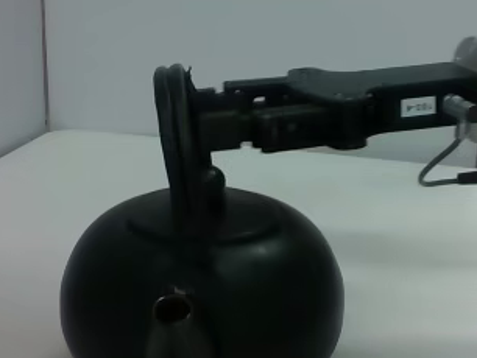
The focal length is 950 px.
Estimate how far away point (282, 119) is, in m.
0.430
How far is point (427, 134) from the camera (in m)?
0.822
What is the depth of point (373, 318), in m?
0.535
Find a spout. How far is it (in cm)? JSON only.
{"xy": [178, 350], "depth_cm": 38.6}
